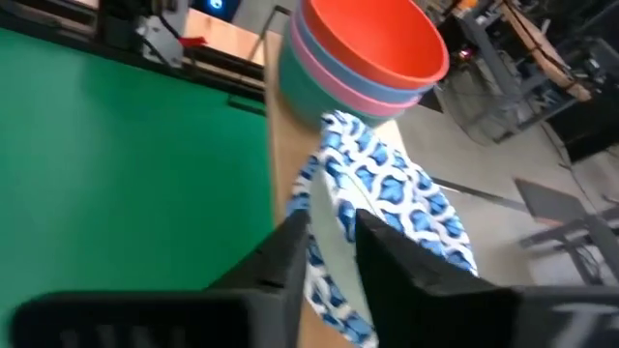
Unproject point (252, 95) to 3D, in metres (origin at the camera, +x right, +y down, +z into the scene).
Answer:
(-0.094, -0.133, 0.532)

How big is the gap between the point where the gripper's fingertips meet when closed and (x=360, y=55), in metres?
0.175

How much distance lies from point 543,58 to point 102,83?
305.0 centimetres

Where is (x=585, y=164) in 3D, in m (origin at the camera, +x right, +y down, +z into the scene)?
(3.692, -0.121, 4.163)

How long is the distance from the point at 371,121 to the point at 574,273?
326.5 cm

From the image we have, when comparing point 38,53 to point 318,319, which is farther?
point 38,53

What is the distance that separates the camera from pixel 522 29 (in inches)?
103.39

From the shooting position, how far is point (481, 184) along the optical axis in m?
2.552

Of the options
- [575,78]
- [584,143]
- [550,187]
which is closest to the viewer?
[575,78]

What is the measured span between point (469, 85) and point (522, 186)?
3.619 ft

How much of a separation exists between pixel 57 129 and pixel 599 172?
5.792m

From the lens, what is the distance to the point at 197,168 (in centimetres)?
41.8

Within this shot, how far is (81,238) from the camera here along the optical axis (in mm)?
311

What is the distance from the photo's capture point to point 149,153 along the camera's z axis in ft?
1.290

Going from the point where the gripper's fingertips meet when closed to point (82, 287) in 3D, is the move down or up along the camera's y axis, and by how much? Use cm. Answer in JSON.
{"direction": "down", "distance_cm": 8.8}

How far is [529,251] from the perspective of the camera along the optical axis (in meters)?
2.394

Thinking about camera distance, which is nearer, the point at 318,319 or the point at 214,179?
the point at 318,319

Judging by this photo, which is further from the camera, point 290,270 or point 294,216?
point 294,216

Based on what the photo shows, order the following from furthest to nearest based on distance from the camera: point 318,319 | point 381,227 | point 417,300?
1. point 318,319
2. point 381,227
3. point 417,300

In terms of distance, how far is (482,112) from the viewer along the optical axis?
292.6 centimetres

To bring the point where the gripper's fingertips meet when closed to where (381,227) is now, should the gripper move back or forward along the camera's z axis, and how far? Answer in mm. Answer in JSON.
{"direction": "back", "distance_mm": 18}

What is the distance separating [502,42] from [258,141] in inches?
135.51

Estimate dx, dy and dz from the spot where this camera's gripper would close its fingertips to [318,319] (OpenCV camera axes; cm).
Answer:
(-0.3, 8.8, 12.2)

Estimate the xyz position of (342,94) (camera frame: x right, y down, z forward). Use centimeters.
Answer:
(2.9, -6.9, 27.3)

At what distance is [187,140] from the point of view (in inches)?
16.96

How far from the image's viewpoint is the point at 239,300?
3.5 cm

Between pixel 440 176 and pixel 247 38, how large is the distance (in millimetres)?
2016
